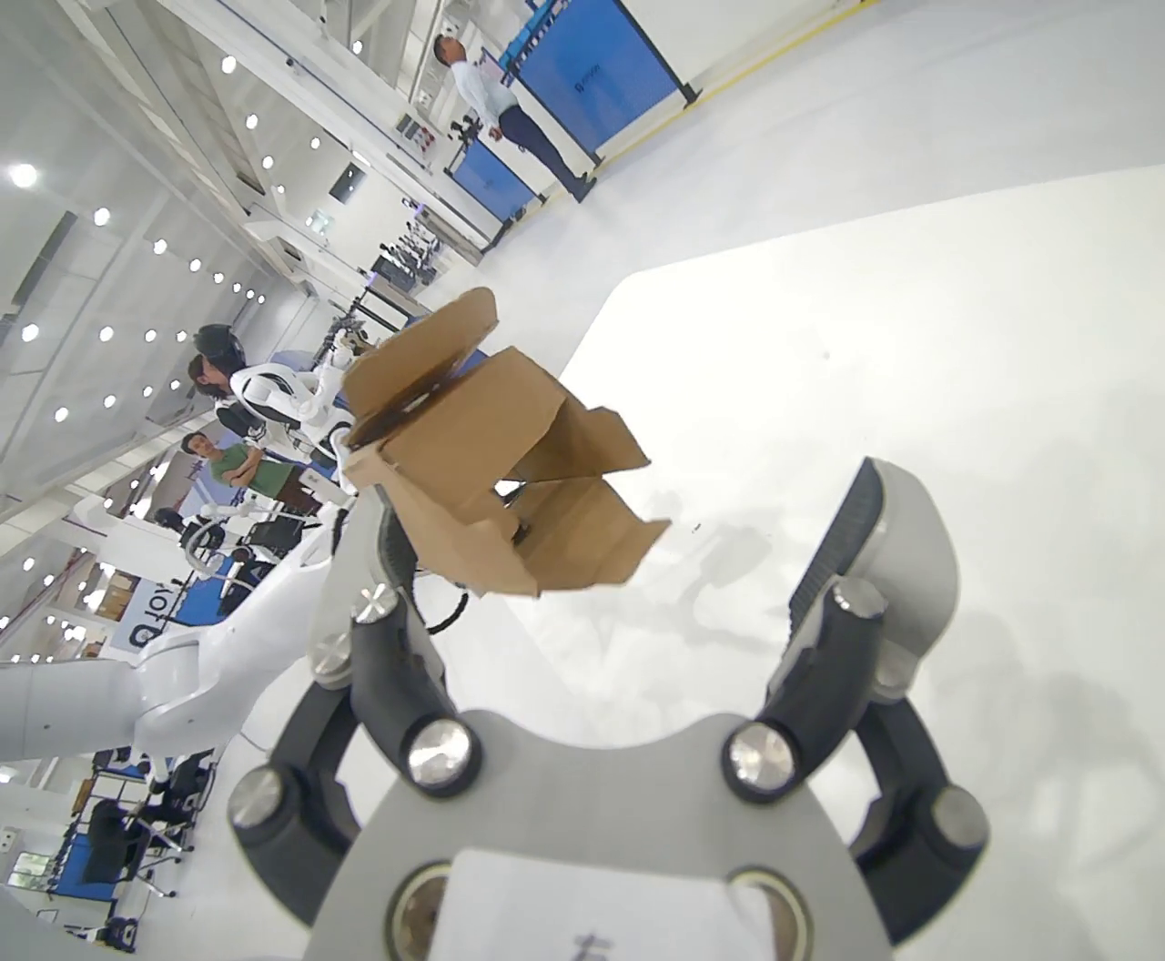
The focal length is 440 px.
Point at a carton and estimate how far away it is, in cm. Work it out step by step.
Position in the image: (439, 435)
Edge pixels: (392, 338), (599, 583)
Size in pixels = sqrt((599 - 392)^2 + (583 - 338)^2) = 321 px
True size: about 13.4 cm
Depth = focal length * true size / size in pixels = 440 * 13.4 / 321 = 18.4 cm
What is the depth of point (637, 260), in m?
2.525
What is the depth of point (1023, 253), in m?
0.330
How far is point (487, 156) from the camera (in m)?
4.688
